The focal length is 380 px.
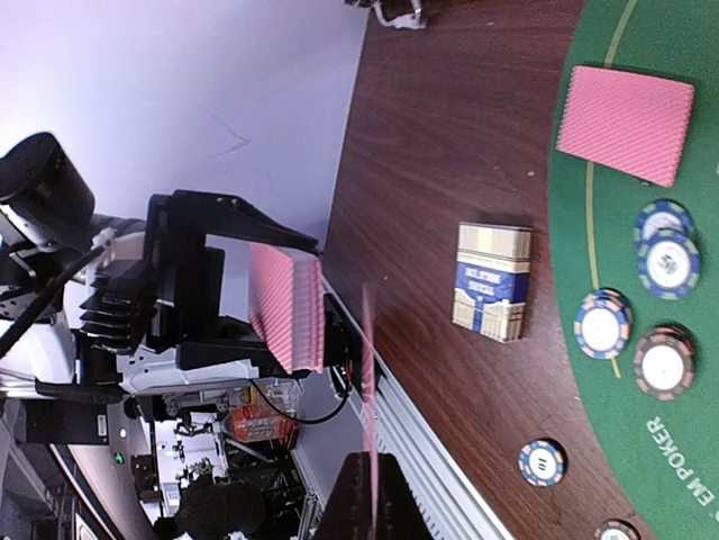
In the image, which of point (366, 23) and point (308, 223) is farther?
point (308, 223)

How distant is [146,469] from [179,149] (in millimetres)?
4620

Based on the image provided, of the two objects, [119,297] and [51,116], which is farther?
[51,116]

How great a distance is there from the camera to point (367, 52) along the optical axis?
501mm

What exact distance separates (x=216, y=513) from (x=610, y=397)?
9.169ft

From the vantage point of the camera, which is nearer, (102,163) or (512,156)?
(512,156)

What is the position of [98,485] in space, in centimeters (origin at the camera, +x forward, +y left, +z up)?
(356.2, 348.6, -284.5)

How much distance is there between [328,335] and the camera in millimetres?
562

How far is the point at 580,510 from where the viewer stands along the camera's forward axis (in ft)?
0.73

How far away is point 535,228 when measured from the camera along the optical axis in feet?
0.90

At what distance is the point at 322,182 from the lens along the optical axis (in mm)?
666

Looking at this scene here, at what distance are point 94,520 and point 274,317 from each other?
5744mm

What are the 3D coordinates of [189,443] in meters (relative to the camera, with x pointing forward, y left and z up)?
(3.526, 1.901, -1.905)

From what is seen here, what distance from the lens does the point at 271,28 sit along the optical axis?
1.613 feet

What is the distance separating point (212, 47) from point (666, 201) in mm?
584

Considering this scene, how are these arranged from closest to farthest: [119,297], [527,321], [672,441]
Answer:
1. [119,297]
2. [672,441]
3. [527,321]

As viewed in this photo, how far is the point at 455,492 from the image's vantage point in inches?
14.03

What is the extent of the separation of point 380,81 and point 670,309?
435 millimetres

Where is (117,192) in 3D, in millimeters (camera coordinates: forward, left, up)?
(531, 409, 123)

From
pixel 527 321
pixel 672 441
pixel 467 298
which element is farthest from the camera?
pixel 467 298

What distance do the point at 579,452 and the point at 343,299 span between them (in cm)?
42.6

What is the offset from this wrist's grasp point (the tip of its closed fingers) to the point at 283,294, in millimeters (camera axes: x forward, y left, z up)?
(101, 43, 41)

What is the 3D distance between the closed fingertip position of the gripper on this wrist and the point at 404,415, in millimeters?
381

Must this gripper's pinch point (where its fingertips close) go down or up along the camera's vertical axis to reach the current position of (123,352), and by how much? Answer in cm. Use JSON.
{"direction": "up", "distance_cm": 1.8}

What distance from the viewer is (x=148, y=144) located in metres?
0.52

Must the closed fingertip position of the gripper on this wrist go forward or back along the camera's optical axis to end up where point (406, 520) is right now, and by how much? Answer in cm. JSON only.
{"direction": "back", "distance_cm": 3.0}

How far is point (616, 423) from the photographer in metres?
0.20
